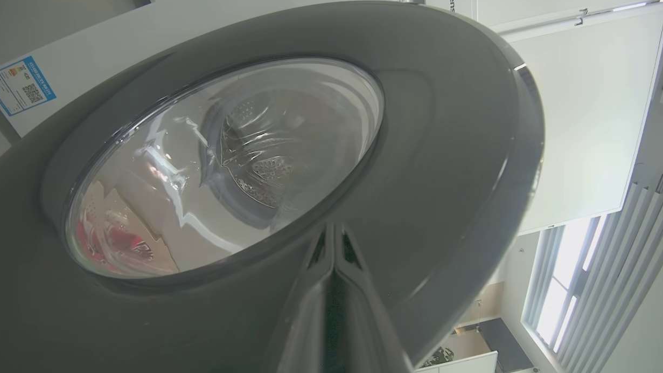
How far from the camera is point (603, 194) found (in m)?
1.14

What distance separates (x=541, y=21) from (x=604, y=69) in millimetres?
326

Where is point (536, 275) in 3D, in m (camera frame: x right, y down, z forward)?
(2.115, 0.918, 2.605)

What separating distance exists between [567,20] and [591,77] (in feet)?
0.77

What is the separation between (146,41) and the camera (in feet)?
1.18

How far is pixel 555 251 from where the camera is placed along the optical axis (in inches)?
95.50

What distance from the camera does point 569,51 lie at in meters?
0.88

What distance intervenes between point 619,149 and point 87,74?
1695 millimetres

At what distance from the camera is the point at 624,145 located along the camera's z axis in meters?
1.04

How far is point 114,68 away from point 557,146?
138.0 centimetres

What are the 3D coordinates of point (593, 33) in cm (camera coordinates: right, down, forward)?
(88.2, -51.9, 86.0)

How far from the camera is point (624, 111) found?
977 millimetres

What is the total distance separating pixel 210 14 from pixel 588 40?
3.900ft

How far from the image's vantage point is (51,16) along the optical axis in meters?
0.50

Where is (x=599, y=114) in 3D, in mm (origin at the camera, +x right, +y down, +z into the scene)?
(1026, -279, 979)

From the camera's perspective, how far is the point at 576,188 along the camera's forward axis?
112.3 centimetres

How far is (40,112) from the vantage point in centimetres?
38.9

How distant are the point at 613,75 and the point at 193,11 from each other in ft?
4.40
